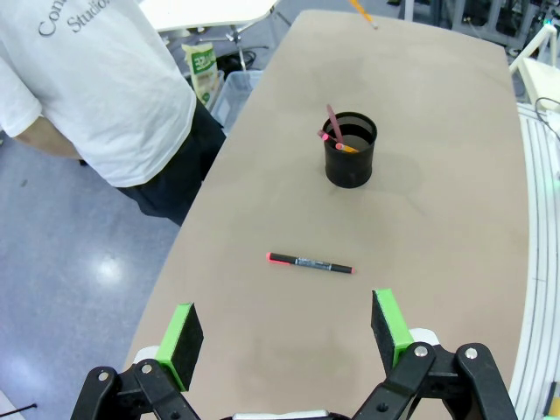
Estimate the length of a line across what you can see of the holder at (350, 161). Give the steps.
Physical size: about 12.6 cm
Edges: (344, 187), (354, 112)
Apparent size = sqrt((354 - 344)^2 + (187 - 112)^2) = 76 px
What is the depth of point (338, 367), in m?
0.41
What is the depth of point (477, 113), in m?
0.56
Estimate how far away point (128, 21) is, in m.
0.53
